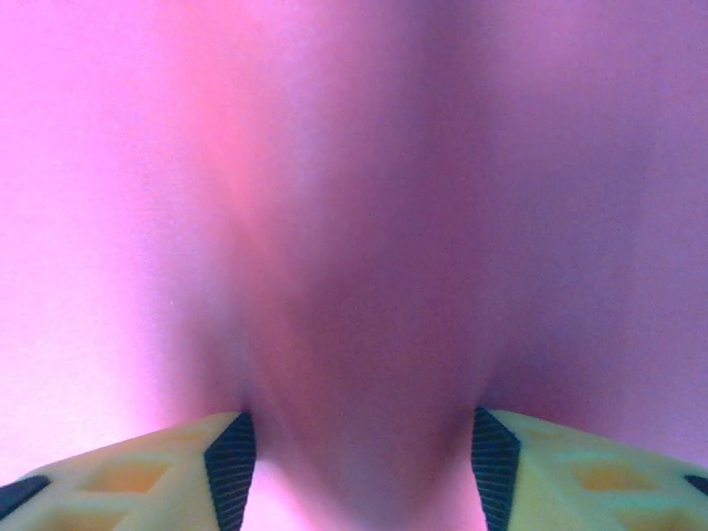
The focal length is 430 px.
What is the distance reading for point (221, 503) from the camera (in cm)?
7.5

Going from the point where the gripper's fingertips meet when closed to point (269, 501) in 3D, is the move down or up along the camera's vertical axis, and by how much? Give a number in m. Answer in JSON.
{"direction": "down", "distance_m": 0.018}

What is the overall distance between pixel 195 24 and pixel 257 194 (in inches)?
1.13

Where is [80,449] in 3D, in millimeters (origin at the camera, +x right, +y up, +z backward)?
(-60, -39, -93)

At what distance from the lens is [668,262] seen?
0.082 m

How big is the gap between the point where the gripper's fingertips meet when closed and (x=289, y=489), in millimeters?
22

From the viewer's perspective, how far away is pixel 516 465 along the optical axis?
0.226ft

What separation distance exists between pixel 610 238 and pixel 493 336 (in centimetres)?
2.8

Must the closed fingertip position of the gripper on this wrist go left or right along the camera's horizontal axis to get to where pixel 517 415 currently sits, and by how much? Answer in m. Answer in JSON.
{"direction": "right", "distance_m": 0.030}

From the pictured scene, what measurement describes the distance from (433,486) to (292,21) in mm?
97

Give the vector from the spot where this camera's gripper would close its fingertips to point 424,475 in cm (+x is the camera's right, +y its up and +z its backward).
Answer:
(1.4, -1.1, -0.3)

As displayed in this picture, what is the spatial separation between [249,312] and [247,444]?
0.029 meters

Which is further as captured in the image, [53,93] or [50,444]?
[50,444]

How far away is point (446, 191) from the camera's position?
7.8 centimetres

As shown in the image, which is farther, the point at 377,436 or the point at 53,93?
the point at 377,436

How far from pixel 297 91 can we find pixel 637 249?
0.226ft

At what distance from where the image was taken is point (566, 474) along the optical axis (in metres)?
0.063

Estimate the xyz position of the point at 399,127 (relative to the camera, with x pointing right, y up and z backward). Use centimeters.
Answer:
(0.8, 2.4, -7.4)

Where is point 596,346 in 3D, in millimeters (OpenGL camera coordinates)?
(49, -16, -87)

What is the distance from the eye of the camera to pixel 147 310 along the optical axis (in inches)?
3.31

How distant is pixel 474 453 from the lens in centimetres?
9.1

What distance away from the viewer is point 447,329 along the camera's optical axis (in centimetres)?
8.6

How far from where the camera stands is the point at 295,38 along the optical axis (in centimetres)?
7.0

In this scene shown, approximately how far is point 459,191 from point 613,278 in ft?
0.115

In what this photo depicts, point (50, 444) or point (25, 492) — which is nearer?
point (25, 492)
